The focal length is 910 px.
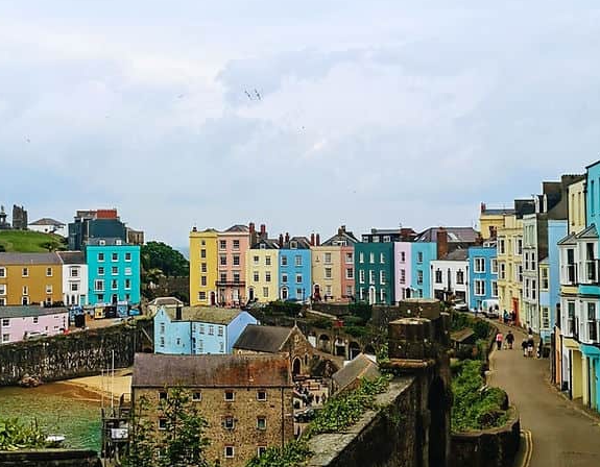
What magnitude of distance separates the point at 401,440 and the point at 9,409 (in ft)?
180

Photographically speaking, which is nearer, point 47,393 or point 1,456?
point 1,456

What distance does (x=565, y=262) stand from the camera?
37526 mm

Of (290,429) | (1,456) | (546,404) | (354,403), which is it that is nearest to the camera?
(1,456)

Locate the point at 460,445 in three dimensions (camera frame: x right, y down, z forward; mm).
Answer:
(3290, 4370, 18927)

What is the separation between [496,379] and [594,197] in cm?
1199

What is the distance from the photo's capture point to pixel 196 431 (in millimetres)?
11255

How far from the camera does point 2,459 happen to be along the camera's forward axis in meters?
5.94

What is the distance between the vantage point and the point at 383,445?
13.3 meters

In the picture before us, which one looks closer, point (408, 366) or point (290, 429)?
point (408, 366)

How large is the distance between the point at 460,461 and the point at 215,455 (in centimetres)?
2370

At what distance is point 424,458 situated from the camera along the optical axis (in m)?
15.6

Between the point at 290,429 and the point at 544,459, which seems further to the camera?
the point at 290,429

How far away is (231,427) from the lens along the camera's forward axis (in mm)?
41719

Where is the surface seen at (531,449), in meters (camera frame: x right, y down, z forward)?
(6.39, 6.01, 25.67)

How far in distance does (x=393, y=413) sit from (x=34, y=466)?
8154mm

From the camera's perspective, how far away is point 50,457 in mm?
6386

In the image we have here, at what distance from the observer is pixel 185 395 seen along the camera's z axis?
40.6ft

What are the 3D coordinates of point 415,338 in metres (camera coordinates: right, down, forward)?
(1.93, 1.76, 15.45)

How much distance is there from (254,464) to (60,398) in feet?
205

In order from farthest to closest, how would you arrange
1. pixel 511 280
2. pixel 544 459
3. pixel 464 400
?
pixel 511 280, pixel 464 400, pixel 544 459

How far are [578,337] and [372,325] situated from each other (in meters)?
45.5

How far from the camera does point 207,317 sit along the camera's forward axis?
74.3 meters
